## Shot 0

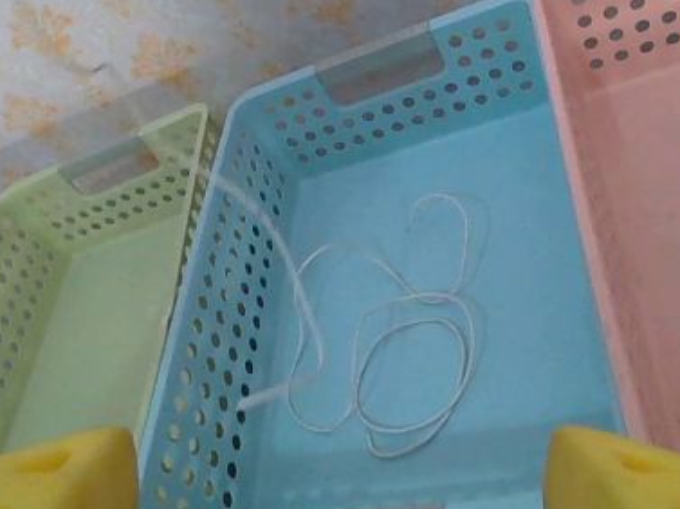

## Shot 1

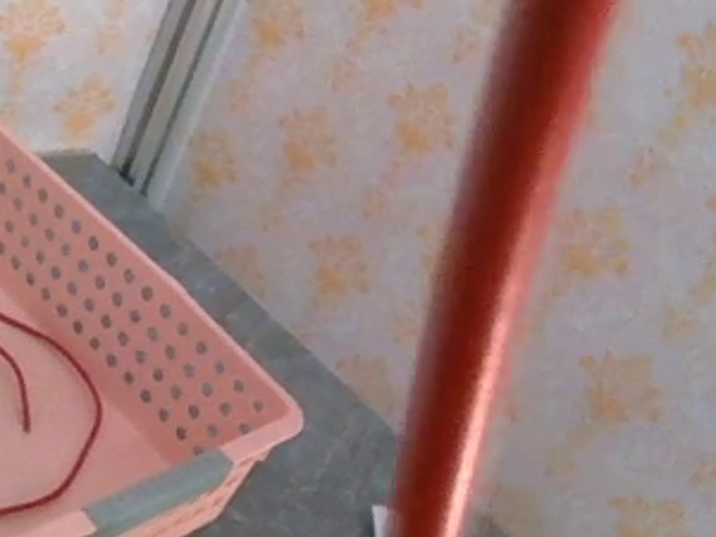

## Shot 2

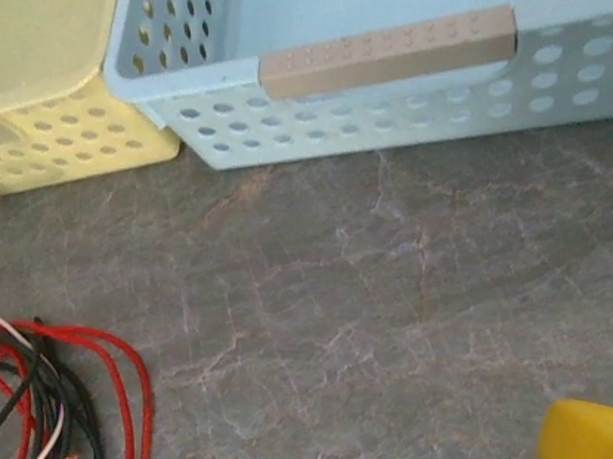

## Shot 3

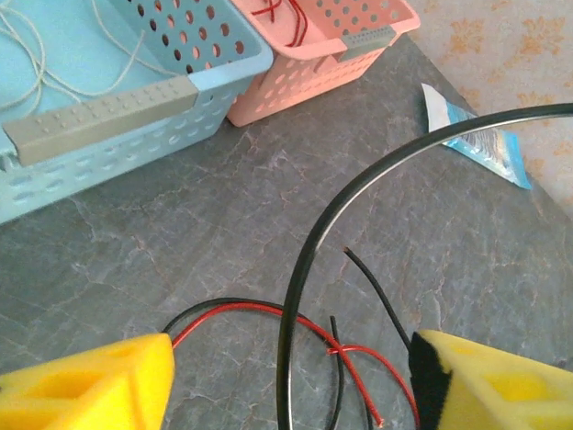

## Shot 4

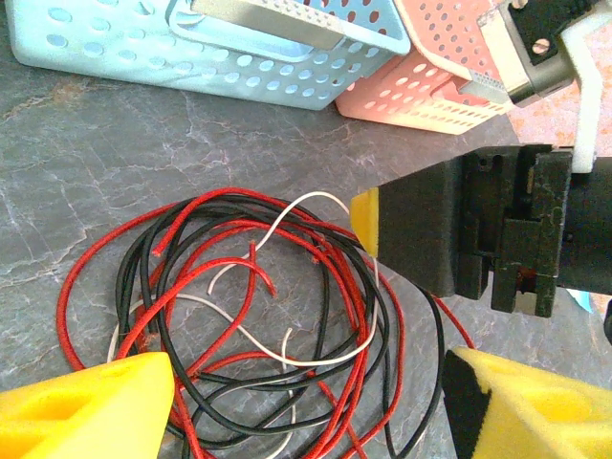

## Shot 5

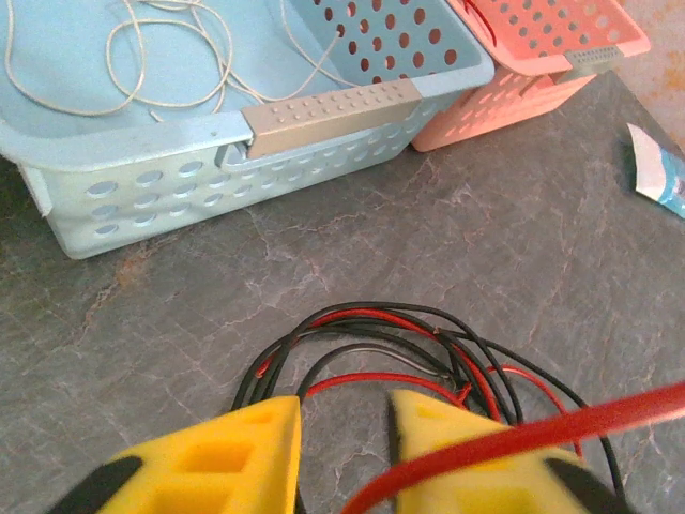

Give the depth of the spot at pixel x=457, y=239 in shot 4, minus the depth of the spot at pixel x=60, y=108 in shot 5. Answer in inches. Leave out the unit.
-1.4
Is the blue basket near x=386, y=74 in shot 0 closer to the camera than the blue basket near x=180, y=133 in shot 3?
no
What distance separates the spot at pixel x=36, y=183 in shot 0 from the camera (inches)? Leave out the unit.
21.6
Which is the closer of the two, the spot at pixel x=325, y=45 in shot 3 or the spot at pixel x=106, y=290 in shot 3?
spot at pixel x=106, y=290 in shot 3
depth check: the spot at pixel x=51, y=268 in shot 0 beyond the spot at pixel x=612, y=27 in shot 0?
yes
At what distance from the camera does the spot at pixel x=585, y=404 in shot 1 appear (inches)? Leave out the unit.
24.6
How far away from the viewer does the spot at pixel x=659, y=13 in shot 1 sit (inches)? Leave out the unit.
22.7
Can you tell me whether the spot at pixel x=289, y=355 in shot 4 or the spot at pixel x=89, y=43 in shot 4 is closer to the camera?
spot at pixel x=89, y=43 in shot 4
